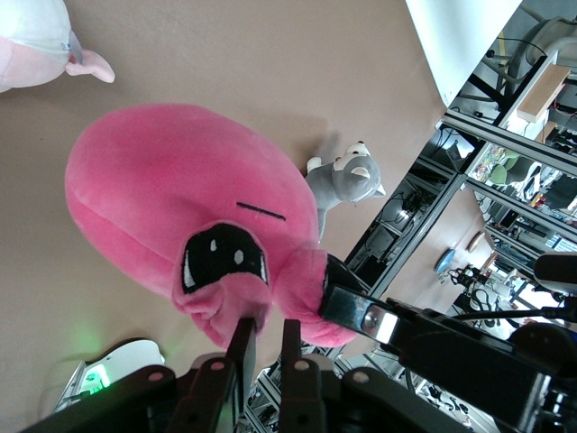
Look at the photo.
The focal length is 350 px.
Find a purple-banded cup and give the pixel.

I can't spot any purple-banded cup.

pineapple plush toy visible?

No

